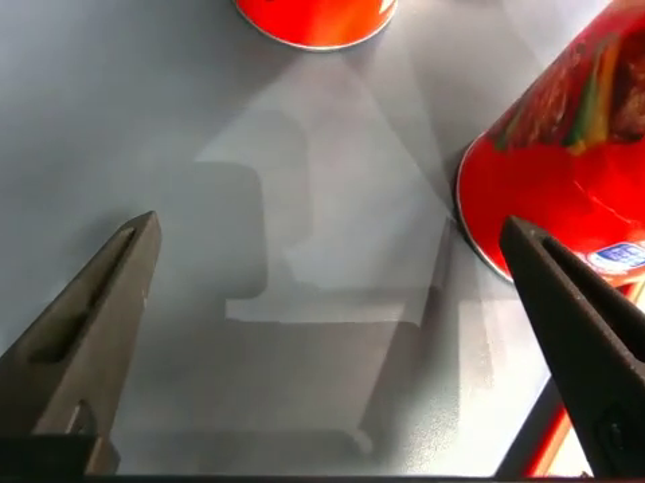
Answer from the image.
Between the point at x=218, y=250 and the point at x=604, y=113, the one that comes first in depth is the point at x=604, y=113.
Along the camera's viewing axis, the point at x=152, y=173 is 0.144 metres out.
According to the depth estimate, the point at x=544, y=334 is 0.106 metres from the camera.
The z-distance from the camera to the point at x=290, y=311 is 0.135 metres.
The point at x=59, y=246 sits 0.132 metres from the camera.
